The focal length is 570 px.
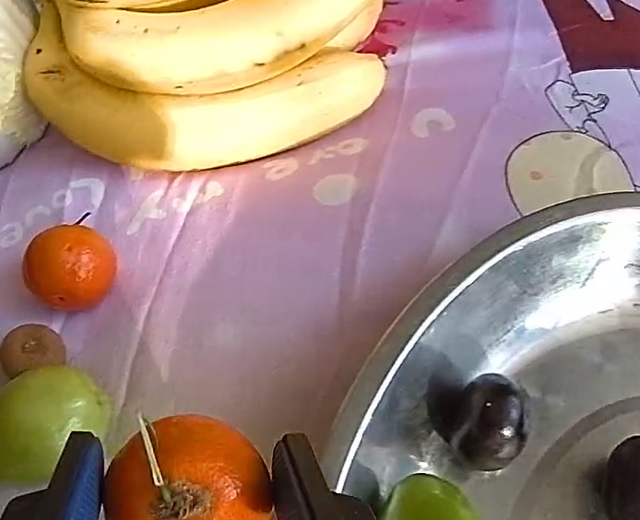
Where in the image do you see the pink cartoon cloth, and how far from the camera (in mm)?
[494, 90], 260 mm

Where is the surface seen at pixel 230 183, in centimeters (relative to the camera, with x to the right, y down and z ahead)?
(-3.9, -3.4, 24.7)

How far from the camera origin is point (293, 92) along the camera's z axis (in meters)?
0.244

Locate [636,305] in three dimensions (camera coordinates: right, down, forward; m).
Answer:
(0.120, 0.014, 0.188)

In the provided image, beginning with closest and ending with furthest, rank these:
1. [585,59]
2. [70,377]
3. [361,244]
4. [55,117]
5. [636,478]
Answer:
1. [636,478]
2. [70,377]
3. [361,244]
4. [55,117]
5. [585,59]

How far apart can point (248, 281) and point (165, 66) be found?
9.6 cm

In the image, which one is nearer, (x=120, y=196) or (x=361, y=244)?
(x=361, y=244)

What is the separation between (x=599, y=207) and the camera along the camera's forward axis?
0.587ft

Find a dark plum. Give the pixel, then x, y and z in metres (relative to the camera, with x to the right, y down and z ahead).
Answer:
(485,420), at (0.050, 0.045, 0.156)

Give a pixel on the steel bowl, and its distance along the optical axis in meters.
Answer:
(586, 224), 0.179 meters

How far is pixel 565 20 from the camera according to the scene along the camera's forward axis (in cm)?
28.8

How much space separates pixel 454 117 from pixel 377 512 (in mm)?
175

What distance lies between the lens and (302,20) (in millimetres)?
223

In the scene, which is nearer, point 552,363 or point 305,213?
point 552,363

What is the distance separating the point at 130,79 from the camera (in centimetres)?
22.5

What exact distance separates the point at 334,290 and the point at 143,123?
0.374 feet

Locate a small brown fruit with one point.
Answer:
(33,349)

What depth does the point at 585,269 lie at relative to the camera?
18.5cm

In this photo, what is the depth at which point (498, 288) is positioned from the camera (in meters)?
0.177

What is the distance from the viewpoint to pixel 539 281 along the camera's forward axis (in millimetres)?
182
